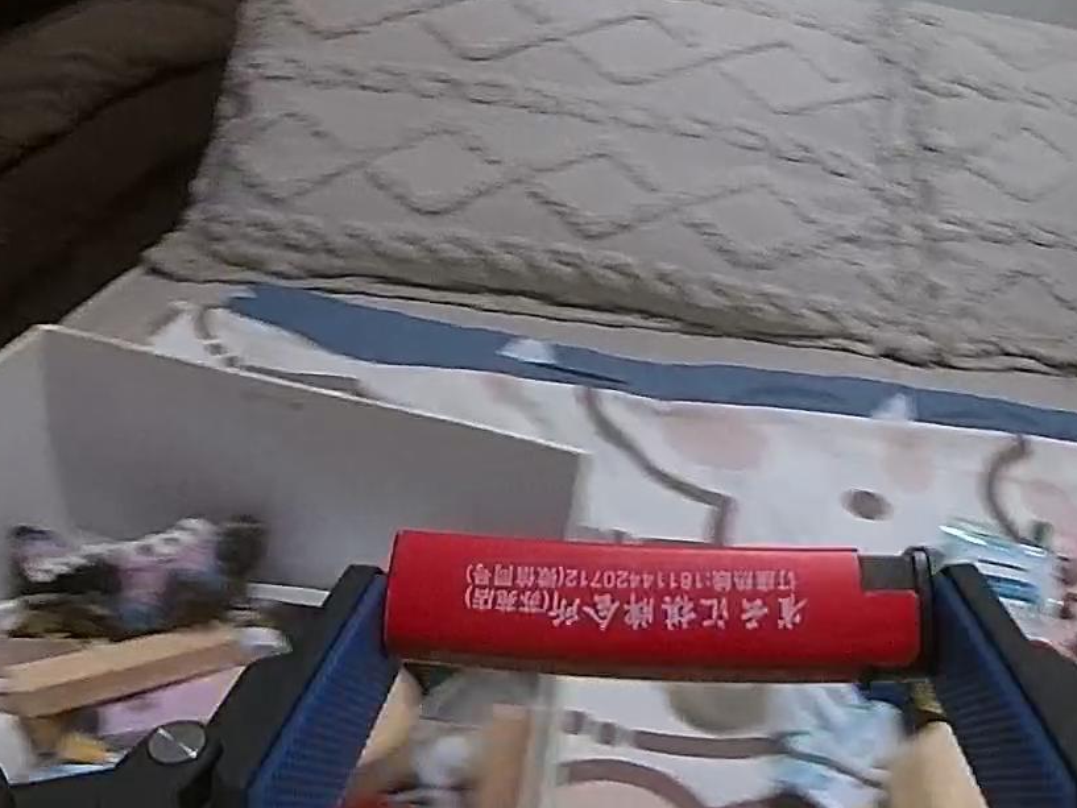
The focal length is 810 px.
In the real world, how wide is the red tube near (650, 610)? Approx. 1.8 cm
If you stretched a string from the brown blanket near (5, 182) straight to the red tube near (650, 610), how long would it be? Approx. 53.8 cm
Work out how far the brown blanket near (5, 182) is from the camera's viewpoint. Approx. 39.7 cm
